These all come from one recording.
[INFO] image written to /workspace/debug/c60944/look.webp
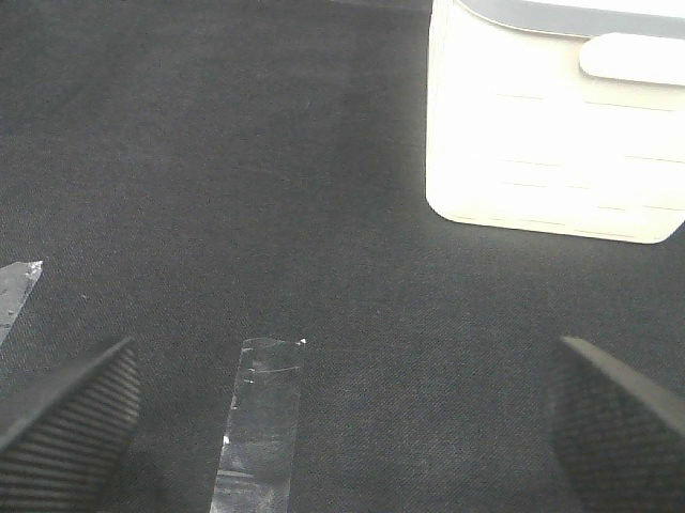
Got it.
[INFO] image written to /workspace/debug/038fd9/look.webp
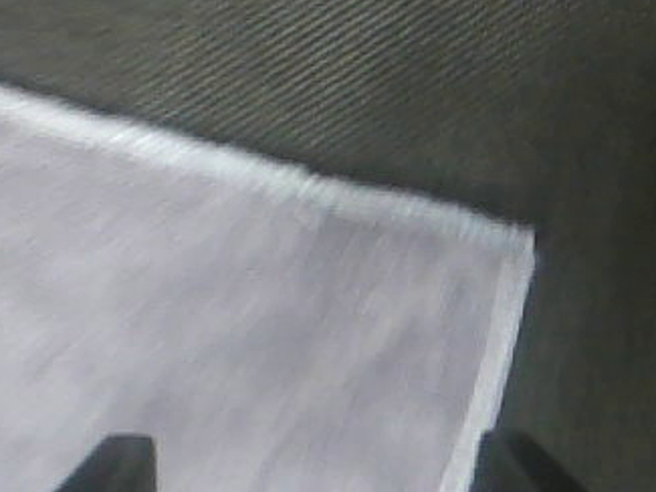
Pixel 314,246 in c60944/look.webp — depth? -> Approximately 43.6 centimetres.
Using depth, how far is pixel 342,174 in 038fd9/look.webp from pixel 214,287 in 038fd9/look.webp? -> Approximately 3.4 centimetres.
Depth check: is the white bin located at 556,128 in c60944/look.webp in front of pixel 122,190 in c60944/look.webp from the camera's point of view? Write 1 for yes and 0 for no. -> 1
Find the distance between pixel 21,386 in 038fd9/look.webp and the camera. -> Approximately 20.3 centimetres.
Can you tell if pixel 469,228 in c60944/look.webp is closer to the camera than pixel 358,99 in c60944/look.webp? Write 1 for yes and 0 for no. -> 1
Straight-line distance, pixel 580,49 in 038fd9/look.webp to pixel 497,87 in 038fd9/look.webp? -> Approximately 1.8 centimetres.
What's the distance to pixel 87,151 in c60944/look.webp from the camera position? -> Approximately 49.0 centimetres.
